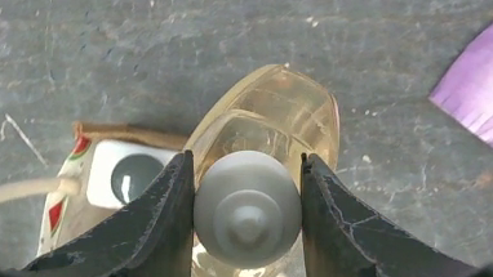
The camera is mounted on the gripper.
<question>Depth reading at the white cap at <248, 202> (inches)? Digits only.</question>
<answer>5.1</answer>
